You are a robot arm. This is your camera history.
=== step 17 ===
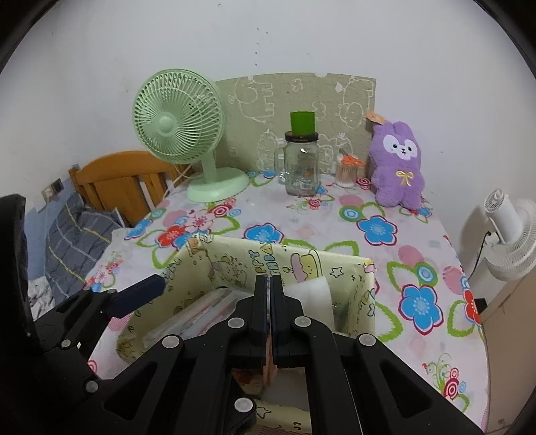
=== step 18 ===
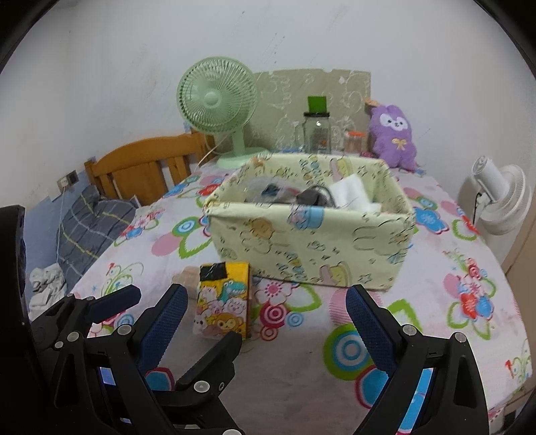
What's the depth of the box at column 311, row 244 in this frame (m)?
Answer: 0.179 meters
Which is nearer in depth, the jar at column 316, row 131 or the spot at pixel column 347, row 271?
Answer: The spot at pixel column 347, row 271
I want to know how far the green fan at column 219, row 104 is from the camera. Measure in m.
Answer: 0.421 meters
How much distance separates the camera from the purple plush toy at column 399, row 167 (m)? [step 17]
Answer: 0.368 meters
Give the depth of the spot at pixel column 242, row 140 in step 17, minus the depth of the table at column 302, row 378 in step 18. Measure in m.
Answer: 0.422 meters
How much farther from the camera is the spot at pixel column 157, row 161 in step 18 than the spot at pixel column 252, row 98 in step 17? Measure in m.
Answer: 0.325 meters
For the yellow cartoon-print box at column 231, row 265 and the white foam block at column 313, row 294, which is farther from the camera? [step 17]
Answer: The yellow cartoon-print box
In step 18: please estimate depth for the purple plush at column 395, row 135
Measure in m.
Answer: 0.446 meters
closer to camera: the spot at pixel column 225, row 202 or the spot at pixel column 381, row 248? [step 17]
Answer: The spot at pixel column 381, row 248
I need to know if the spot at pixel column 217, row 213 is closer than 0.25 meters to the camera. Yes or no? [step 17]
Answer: No
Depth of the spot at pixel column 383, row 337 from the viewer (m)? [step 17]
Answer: 0.196 meters
